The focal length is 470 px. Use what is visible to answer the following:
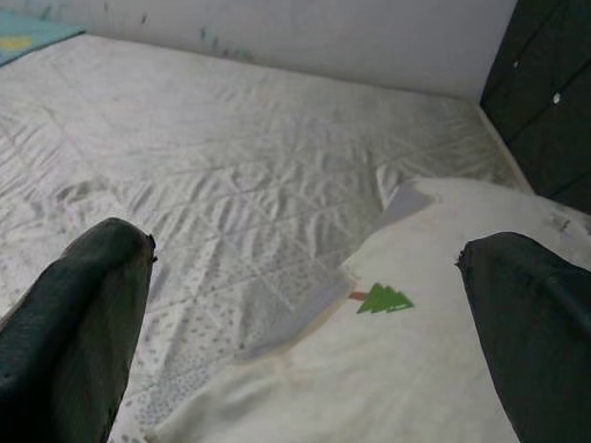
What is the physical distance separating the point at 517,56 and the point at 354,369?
107.9 cm

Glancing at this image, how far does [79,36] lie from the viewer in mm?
1361

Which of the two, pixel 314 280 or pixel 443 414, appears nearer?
pixel 443 414

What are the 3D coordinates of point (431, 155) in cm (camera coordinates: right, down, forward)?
(29.7, -14.3, 105.3)

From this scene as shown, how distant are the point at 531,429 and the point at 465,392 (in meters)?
0.298

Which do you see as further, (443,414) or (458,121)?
(458,121)

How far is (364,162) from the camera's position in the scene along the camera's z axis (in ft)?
3.211

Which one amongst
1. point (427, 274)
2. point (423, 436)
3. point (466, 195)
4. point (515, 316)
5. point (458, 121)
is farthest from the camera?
point (458, 121)

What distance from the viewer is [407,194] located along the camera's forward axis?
672 mm

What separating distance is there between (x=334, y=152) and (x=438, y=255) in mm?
553

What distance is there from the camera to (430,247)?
0.493m

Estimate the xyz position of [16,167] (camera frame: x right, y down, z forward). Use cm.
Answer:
(-46.2, -8.9, 76.5)

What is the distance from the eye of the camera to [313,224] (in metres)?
0.769

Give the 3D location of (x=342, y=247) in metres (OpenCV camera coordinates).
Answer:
(0.072, 0.040, 0.733)

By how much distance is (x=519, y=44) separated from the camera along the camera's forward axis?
46.44 inches

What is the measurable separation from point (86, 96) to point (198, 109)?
0.247m

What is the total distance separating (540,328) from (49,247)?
0.657 metres

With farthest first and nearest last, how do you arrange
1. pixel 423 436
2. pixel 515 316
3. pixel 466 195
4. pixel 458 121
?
pixel 458 121 → pixel 466 195 → pixel 423 436 → pixel 515 316

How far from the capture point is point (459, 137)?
1.158m

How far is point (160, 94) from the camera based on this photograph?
1.106m

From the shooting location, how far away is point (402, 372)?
0.365 meters

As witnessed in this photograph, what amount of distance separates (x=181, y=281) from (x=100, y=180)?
0.278 meters
